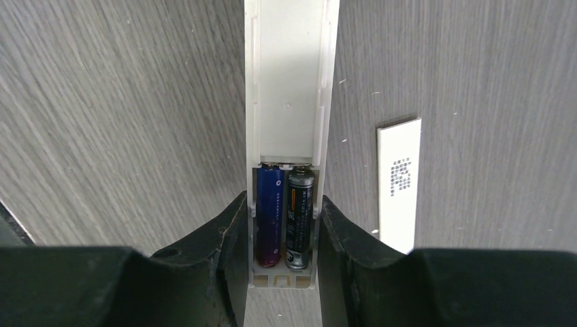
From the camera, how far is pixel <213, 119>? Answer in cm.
15 cm
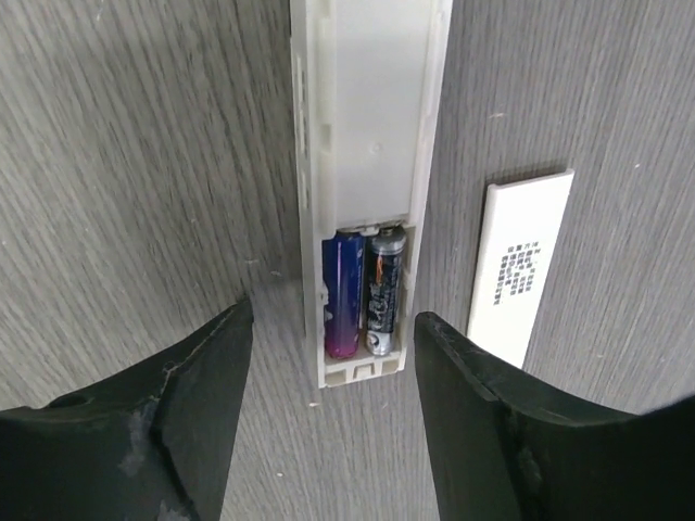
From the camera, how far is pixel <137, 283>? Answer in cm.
13 cm
